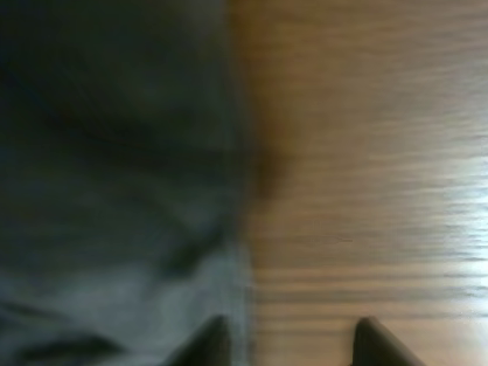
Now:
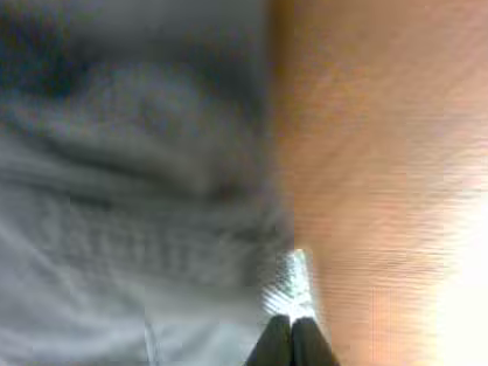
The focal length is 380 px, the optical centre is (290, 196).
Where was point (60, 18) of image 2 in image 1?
out of view
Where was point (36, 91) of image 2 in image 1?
out of view
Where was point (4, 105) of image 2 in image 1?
out of view
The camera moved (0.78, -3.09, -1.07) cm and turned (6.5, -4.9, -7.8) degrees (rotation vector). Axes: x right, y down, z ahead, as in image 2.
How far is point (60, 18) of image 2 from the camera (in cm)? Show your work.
Match in image 1: out of view, so can't triangulate
Depth by eye ≈ 10.5 cm
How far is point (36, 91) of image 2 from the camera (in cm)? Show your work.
Match in image 1: out of view, so can't triangulate
Depth by eye ≈ 11.8 cm
